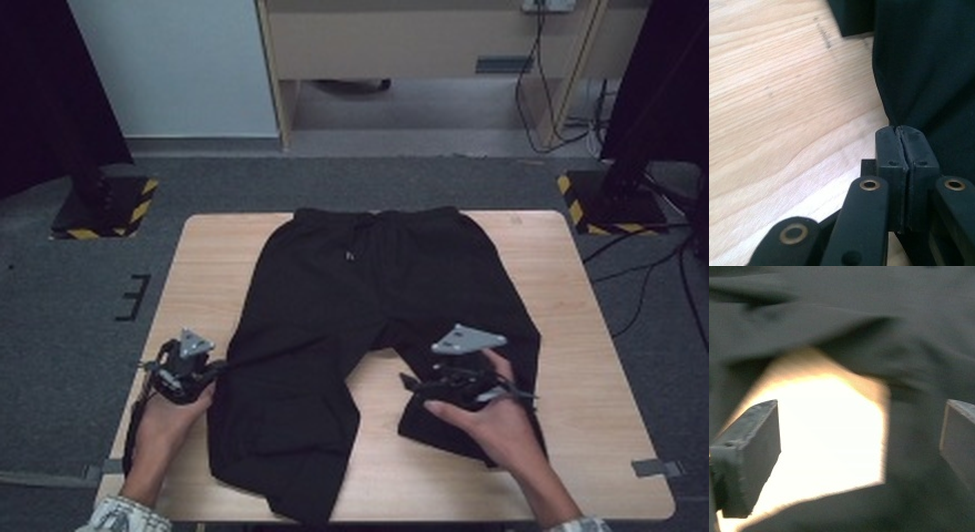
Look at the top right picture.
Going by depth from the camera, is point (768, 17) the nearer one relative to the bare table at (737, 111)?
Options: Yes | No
No
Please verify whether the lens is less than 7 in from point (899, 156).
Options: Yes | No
Yes
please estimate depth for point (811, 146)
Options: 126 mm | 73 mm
126 mm
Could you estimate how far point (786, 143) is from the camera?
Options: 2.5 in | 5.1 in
5.1 in
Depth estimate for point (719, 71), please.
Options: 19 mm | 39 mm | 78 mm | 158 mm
158 mm
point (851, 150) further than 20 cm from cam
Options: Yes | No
No
